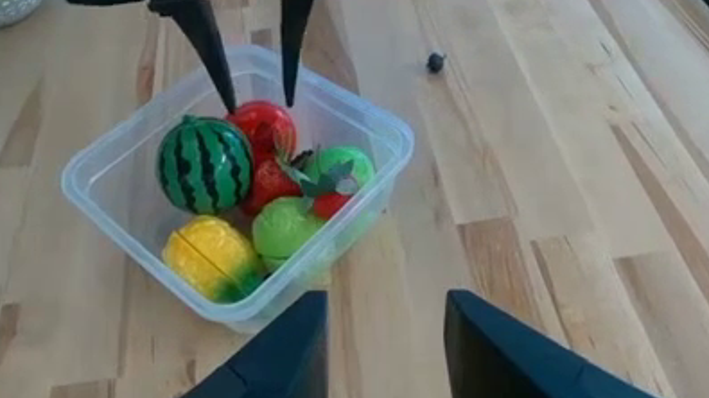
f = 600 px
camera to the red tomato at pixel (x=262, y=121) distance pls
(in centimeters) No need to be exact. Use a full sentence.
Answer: In this image, the depth of the red tomato at pixel (x=262, y=121) is roughly 40 centimeters.
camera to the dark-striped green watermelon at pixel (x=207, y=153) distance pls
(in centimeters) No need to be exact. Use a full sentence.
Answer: In this image, the depth of the dark-striped green watermelon at pixel (x=207, y=153) is roughly 37 centimeters.
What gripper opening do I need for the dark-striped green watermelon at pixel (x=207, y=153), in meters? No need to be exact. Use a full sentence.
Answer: The width of the dark-striped green watermelon at pixel (x=207, y=153) is 0.06 meters.
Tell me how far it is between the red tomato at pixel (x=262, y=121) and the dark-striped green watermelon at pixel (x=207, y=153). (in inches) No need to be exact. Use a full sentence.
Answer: The dark-striped green watermelon at pixel (x=207, y=153) lies at a distance from the red tomato at pixel (x=262, y=121) of about 2 inches.
